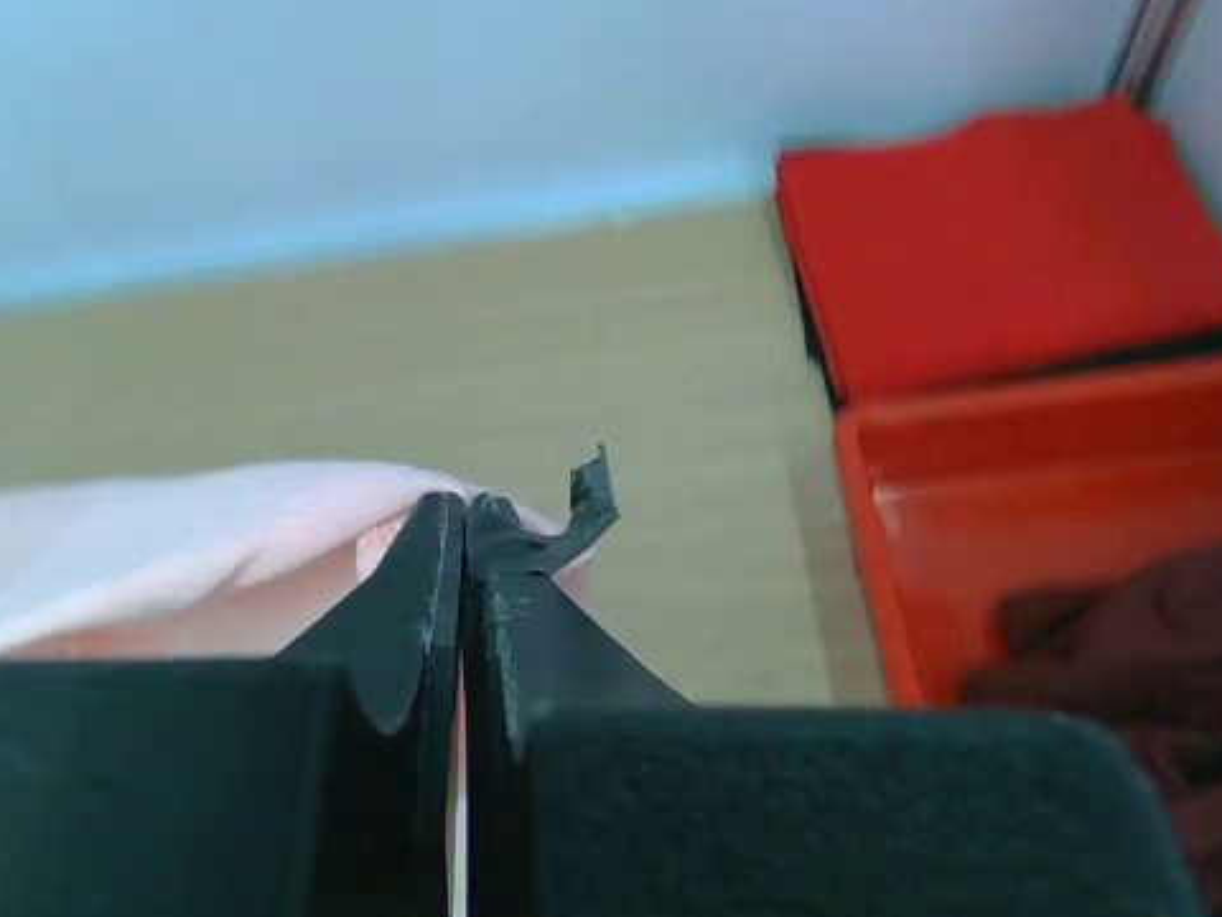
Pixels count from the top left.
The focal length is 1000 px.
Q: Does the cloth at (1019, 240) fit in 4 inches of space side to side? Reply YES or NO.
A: NO.
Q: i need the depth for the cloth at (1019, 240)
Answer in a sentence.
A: It's roughly 25.5 inches from the lens.
